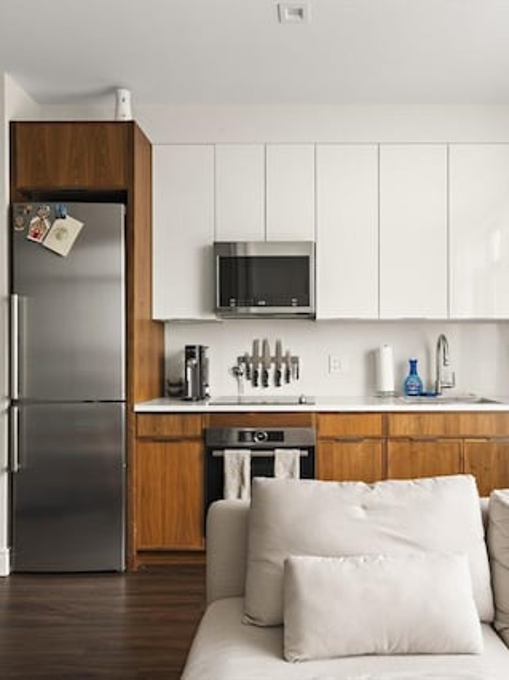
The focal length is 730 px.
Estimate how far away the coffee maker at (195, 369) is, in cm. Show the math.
Opposite edges: (196, 344), (195, 401)
Real size ≈ 34.2 cm
Size in the image = √((196 - 195)² + (401 - 344)²) = 57 px
Depth = focal length × real size / size in the image = 730 × 34.2 / 57 = 438.0 cm
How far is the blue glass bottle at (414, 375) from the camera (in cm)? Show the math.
Opposite edges: (413, 357), (413, 396)
Real size ≈ 25.2 cm
Size in the image = 396 - 357 = 39 px
Depth = focal length × real size / size in the image = 730 × 25.2 / 39 = 471.7 cm
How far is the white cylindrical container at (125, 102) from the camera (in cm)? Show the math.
Opposite edges: (124, 87), (124, 120)
Real size ≈ 19.0 cm
Size in the image = 120 - 87 = 33 px
Depth = focal length × real size / size in the image = 730 × 19.0 / 33 = 420.3 cm
